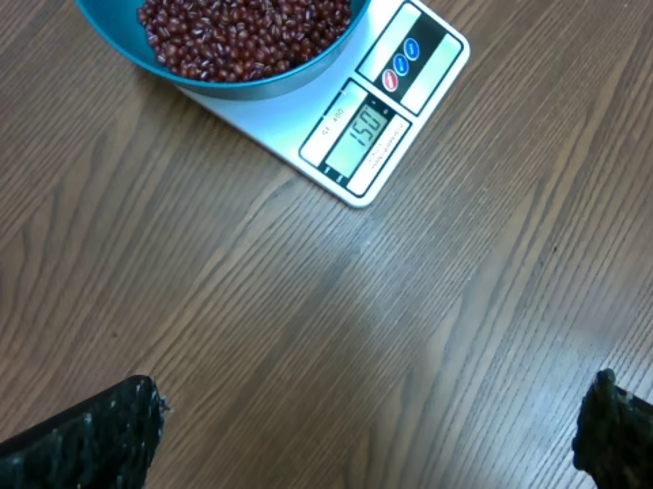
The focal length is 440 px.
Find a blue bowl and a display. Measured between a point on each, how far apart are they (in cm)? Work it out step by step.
Blue bowl: pixel (283, 83), depth ≈ 25.1 cm
Display: pixel (365, 129), depth ≈ 31.4 cm
Offset across the image ≈ 4.6 cm
Depth offset = 31.4 − 25.1 = 6.3 cm
Distance = √(offset across the image² + depth offset²) = √(4.6² + 6.3²) = 7.8 cm
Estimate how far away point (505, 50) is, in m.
0.347
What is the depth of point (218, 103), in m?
0.303
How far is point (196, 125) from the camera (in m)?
0.322
